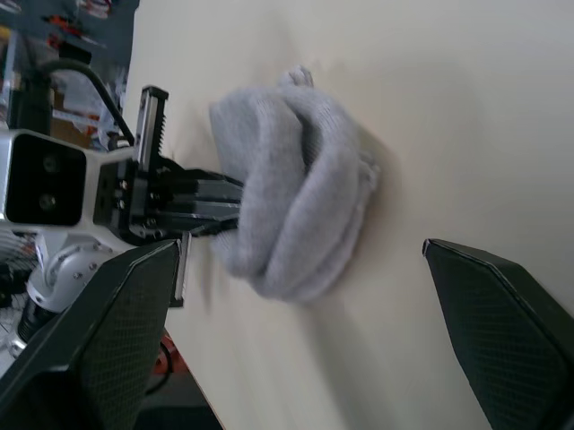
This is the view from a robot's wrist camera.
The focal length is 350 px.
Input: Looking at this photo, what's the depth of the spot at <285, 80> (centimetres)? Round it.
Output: 16 cm or so.
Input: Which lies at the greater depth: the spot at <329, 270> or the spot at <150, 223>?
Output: I'd go with the spot at <150, 223>.
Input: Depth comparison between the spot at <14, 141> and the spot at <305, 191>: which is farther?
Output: The more distant is the spot at <14, 141>.
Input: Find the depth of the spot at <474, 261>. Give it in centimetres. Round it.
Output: Depth: 8 cm.
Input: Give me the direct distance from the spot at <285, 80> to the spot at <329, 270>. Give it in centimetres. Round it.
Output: ~9 cm
